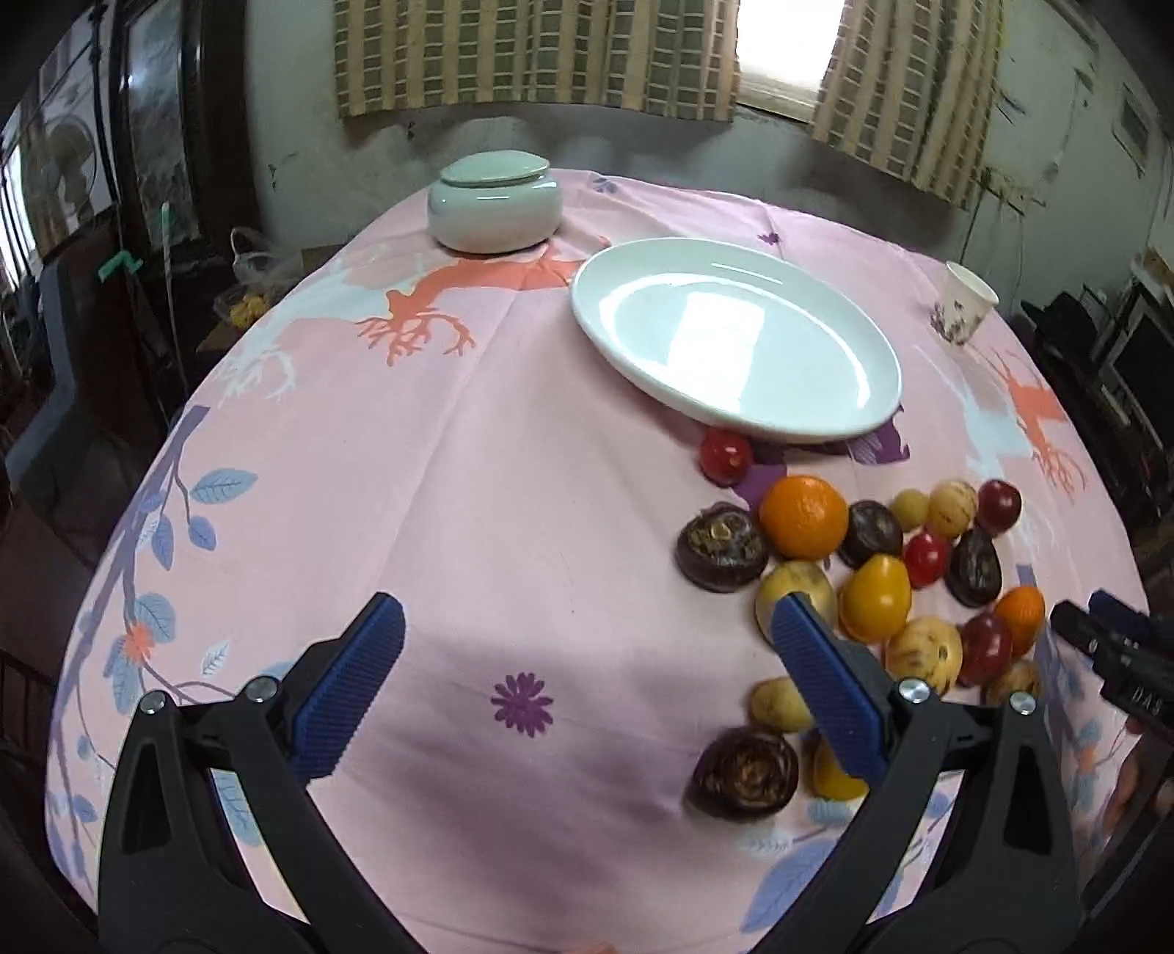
Which is more close to camera, the pale ceramic jar at (495, 203) or the small red tomato at (727, 455)?
The small red tomato.
How wide must the gripper open to fit around the small red tomato at (727, 455) in meters? Round it.
0.03 m.
